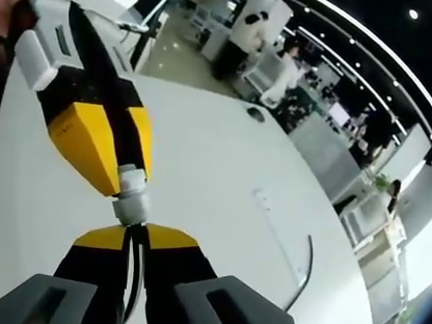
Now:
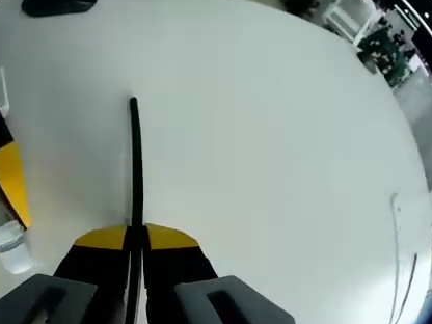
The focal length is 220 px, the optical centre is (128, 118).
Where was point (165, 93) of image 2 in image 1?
hidden
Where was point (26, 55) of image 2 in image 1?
hidden
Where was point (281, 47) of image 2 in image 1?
[172, 107]
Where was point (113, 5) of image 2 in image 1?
hidden
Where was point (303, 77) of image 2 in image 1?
[181, 123]
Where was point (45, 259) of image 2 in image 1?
[66, 175]
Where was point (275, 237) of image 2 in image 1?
[154, 180]
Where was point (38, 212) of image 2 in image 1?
[63, 159]
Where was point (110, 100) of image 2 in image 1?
hidden
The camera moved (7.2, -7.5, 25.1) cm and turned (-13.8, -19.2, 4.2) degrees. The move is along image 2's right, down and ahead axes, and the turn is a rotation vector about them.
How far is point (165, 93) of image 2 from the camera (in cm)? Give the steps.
Same point in image 1: hidden, so can't triangulate
Depth ~ 18.3 cm
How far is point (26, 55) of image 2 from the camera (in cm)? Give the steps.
Same point in image 1: hidden, so can't triangulate
Depth ~ 19.6 cm
